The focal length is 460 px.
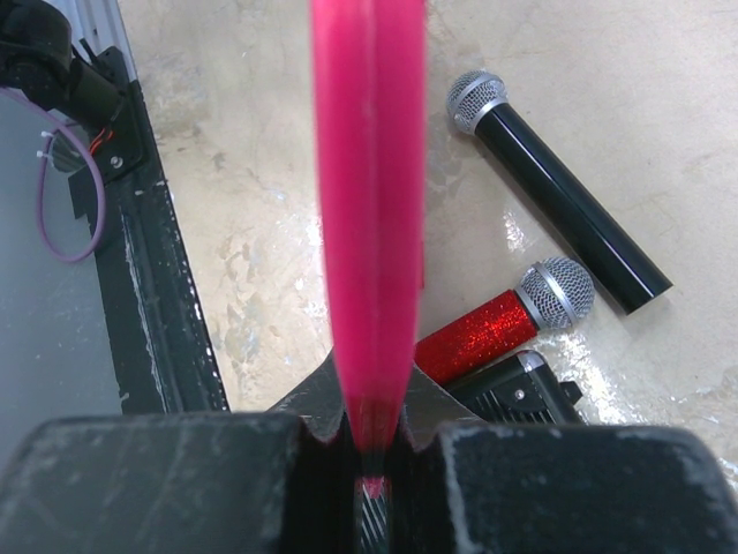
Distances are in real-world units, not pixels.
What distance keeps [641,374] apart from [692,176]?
154 millimetres

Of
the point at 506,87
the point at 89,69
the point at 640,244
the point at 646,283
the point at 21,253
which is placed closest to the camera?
the point at 646,283

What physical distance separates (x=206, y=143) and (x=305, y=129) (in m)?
0.12

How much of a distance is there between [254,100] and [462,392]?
386 mm

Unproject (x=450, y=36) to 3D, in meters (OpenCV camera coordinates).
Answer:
(0.069, -0.238, 0.432)

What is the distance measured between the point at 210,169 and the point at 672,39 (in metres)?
0.45

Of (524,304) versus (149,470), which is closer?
(149,470)

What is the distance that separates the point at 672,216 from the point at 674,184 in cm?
2.6

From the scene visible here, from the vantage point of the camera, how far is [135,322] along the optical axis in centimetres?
46.8

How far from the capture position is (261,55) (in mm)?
509

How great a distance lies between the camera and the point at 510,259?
364 mm

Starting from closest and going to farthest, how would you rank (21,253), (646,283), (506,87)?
(646,283), (506,87), (21,253)

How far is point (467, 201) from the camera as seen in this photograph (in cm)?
38.7

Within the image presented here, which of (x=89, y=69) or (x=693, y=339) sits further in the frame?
(x=89, y=69)

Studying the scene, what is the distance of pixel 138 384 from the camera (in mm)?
447

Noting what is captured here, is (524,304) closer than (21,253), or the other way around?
(524,304)

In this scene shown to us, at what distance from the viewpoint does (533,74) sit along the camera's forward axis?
1.295ft

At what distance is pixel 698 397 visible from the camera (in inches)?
11.81

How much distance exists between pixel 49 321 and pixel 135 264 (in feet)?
0.43

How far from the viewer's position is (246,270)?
1.457ft

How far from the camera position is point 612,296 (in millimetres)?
322

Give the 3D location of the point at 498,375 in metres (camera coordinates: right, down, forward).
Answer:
(0.078, 0.059, 0.293)

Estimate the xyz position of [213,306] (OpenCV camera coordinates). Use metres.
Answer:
(-0.162, 0.022, 0.447)
